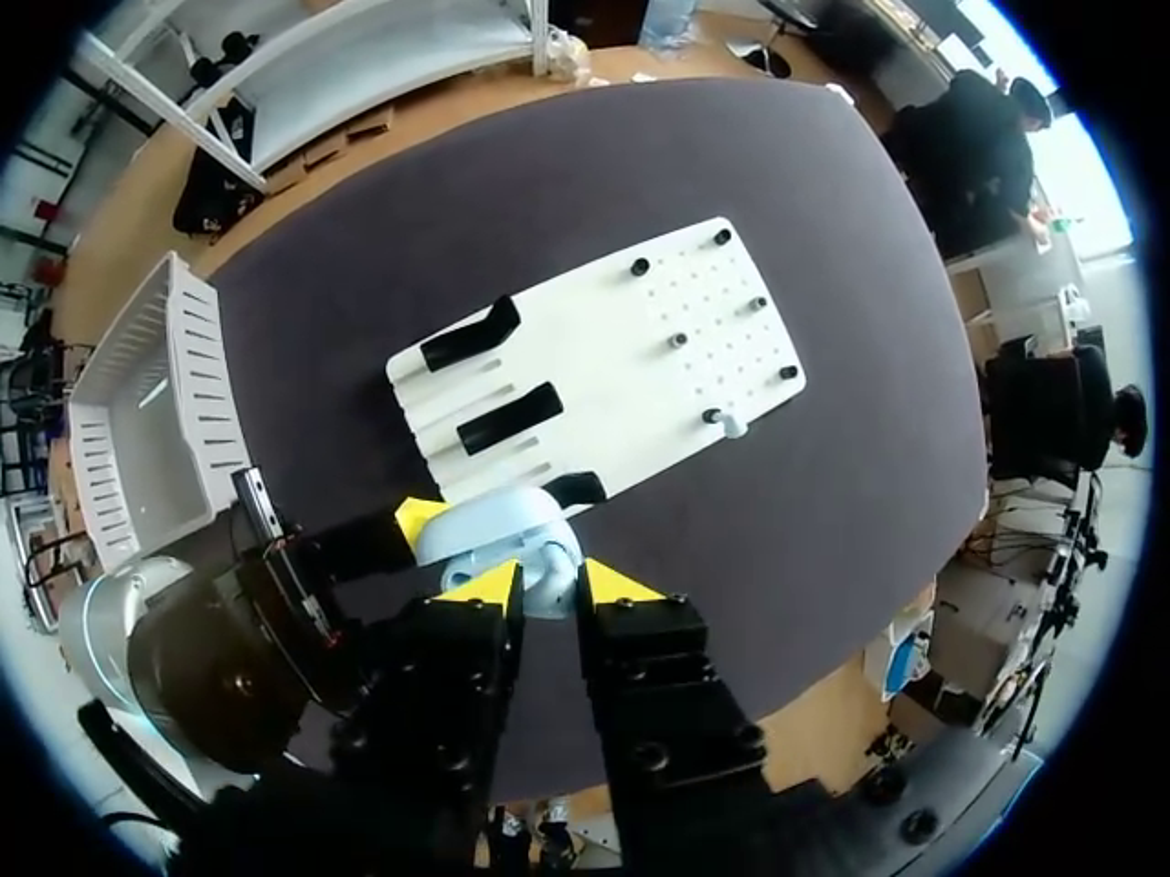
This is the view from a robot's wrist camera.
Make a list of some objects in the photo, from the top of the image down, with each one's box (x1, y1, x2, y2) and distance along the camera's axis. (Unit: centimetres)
cardboard box: [344, 104, 395, 143]; 91.4 cm
cardboard box: [303, 130, 347, 170]; 90.7 cm
cardboard box: [267, 155, 307, 195]; 90.5 cm
white pegboard tray: [388, 217, 806, 502]; 26.8 cm

